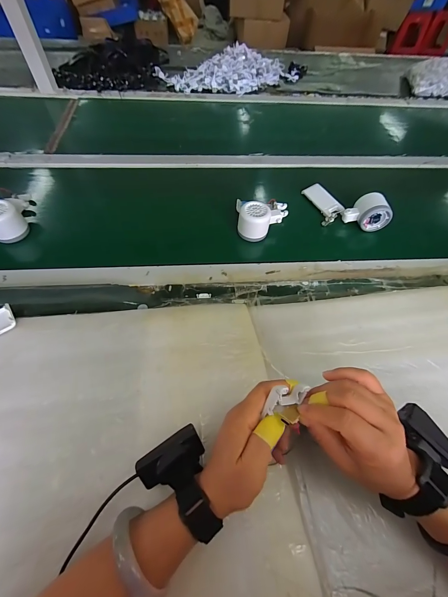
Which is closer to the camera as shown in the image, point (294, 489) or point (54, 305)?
point (294, 489)

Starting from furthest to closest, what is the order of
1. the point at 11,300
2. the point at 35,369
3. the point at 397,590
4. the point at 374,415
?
the point at 11,300
the point at 35,369
the point at 397,590
the point at 374,415

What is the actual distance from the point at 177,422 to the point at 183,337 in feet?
0.368

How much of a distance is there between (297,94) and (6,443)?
109.9 cm

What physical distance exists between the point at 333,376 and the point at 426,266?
1.209 ft

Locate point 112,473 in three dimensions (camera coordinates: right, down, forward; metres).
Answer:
(-0.125, 0.197, 0.304)

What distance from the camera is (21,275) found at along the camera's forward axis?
0.446 m

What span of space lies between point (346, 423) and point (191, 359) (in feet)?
0.682

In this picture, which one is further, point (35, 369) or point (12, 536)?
point (35, 369)

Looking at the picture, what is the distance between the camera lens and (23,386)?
0.349m

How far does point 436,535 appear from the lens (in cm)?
26.1

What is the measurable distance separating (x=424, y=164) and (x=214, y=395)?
30.33 inches

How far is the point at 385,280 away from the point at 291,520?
0.387 m

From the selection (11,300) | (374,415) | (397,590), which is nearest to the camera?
(374,415)

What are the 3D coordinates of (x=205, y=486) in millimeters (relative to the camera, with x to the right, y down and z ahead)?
(-17, 173, 248)

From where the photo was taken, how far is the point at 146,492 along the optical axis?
0.285 meters

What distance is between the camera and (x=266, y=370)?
0.375 meters

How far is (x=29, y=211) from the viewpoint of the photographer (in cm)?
51.1

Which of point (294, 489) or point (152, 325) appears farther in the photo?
point (152, 325)

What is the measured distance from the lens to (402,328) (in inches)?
16.76

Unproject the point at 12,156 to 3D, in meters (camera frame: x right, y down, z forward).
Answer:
(-0.482, -0.323, 0.613)

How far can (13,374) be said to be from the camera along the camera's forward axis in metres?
0.357

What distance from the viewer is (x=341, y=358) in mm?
391
